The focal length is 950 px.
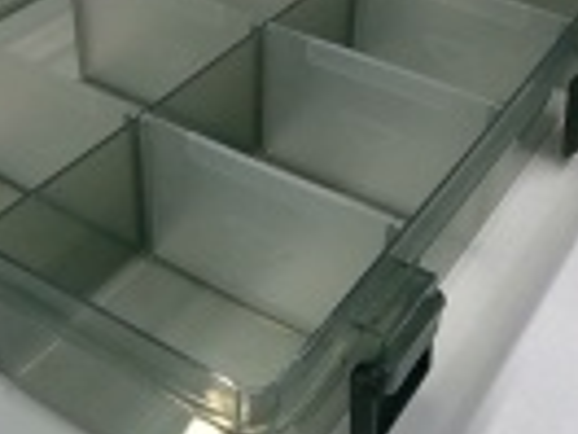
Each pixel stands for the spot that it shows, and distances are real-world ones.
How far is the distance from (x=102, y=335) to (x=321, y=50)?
99 millimetres

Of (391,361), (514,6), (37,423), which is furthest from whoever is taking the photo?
(514,6)

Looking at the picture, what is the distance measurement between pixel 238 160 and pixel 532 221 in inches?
3.63

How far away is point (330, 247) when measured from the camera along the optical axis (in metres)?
0.194

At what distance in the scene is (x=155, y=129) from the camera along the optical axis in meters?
0.201

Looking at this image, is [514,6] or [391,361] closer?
[391,361]

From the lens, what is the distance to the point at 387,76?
8.79 inches

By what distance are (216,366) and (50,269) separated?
41 millimetres

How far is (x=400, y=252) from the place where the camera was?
0.176 m

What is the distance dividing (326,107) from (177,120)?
0.130 feet

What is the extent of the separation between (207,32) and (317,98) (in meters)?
0.035

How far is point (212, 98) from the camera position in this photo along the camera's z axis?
227mm

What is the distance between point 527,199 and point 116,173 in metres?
0.113

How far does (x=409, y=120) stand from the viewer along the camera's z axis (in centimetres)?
22.6

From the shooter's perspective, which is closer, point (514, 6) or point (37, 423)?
point (37, 423)

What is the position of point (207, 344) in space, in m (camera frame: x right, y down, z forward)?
(-0.018, 0.027, 0.211)

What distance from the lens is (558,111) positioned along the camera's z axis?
0.875 ft

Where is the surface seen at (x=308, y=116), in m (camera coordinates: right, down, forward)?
(0.005, -0.026, 0.241)

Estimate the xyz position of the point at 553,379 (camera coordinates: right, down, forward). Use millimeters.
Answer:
(57, 35, 208)

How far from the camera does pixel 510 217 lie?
0.815ft

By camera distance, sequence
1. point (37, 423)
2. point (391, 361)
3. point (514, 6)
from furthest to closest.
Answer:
point (514, 6)
point (37, 423)
point (391, 361)

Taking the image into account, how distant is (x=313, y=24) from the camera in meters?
0.256
